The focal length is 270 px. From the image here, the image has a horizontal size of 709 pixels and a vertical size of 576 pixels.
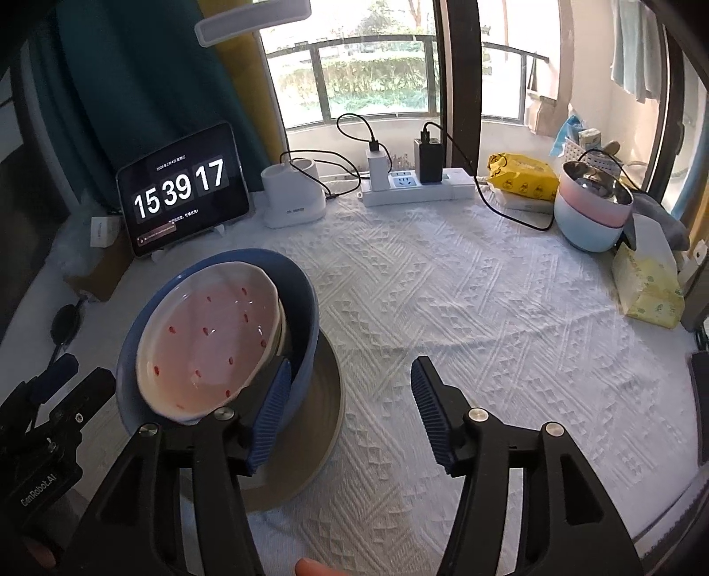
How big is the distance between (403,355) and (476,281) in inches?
4.94

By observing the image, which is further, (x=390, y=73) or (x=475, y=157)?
(x=390, y=73)

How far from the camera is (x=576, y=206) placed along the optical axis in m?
0.24

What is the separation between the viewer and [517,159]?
34.9 cm

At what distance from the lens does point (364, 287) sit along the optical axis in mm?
302

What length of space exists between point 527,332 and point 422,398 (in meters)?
0.20

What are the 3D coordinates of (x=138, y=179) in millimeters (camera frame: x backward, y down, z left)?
(-350, -198, 381)

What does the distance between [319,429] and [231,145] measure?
17.24 inches

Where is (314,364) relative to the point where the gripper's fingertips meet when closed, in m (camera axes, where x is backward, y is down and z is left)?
(-0.082, 0.024, 0.030)

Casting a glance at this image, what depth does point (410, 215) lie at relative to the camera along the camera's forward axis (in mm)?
384

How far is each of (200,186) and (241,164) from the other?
83 millimetres

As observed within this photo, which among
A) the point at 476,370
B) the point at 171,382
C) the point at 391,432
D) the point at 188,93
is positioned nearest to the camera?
the point at 171,382

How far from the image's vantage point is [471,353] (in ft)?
0.75

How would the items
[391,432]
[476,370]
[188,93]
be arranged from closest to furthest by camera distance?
[391,432] < [476,370] < [188,93]

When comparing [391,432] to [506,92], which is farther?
[506,92]

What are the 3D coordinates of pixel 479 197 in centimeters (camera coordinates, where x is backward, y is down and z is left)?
(-40.0, -15.3, -21.4)

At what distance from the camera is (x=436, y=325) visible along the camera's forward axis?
256 mm

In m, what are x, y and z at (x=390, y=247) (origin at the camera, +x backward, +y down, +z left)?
(-0.342, -0.054, -0.050)

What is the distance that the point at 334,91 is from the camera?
153.2 cm

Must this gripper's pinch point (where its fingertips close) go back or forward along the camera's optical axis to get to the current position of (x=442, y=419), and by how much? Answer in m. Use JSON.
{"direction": "back", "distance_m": 0.051}

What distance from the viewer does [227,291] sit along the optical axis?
202 mm

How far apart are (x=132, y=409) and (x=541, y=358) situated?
342 millimetres

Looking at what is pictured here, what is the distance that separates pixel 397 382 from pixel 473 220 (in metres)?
0.27

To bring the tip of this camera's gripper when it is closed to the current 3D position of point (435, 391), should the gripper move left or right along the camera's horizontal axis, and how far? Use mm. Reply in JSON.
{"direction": "right", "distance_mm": 30}

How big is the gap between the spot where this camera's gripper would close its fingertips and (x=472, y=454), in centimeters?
7.5

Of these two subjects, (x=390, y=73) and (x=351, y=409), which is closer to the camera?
(x=351, y=409)

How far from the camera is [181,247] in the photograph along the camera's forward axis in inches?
16.06
